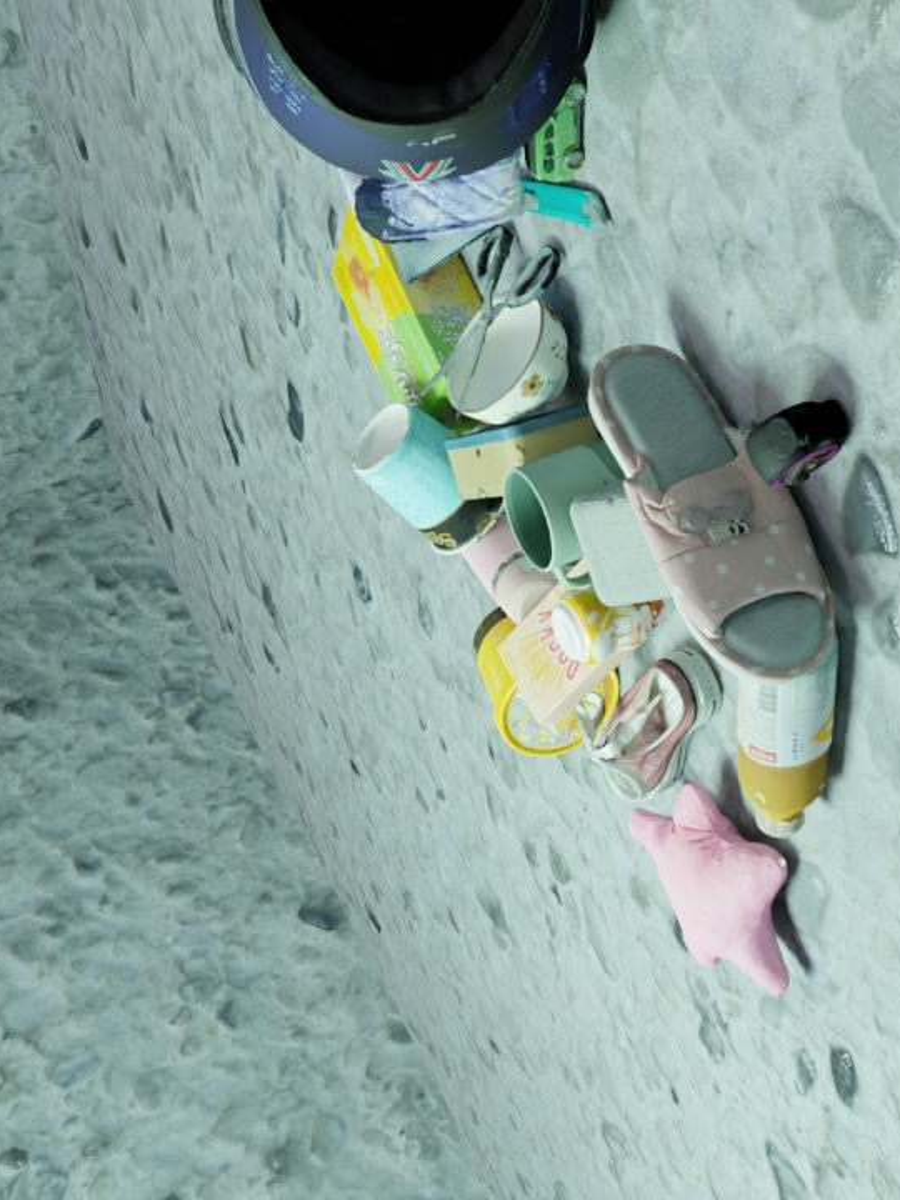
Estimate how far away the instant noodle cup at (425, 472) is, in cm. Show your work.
Opposite edges: (370, 420), (483, 534)
Physical size across the line of sight ≈ 14.7 cm
Size in the image = sqrt((483 - 370)^2 + (534 - 420)^2) = 161 px
Focal length ≈ 1530 px
Depth = focal length * physical size / size in the image = 1530 * 14.7 / 161 = 139.7 cm
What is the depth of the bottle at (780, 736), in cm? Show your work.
Opposite edges: (835, 636), (774, 836)
Physical size across the line of sight ≈ 14.9 cm
Size in the image = sqrt((835 - 774)^2 + (836 - 636)^2) = 209 px
Depth = focal length * physical size / size in the image = 1530 * 14.9 / 209 = 109.1 cm
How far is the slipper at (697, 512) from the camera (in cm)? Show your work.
Opposite edges: (639, 345), (792, 678)
Physical size across the line of sight ≈ 24.5 cm
Size in the image = sqrt((792 - 639)^2 + (678 - 345)^2) = 366 px
Depth = focal length * physical size / size in the image = 1530 * 24.5 / 366 = 102.4 cm
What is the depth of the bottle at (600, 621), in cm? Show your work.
Opposite edges: (550, 614), (661, 614)
Physical size across the line of sight ≈ 8.8 cm
Size in the image = 661 - 550 = 111 px
Depth = focal length * physical size / size in the image = 1530 * 8.8 / 111 = 121.3 cm
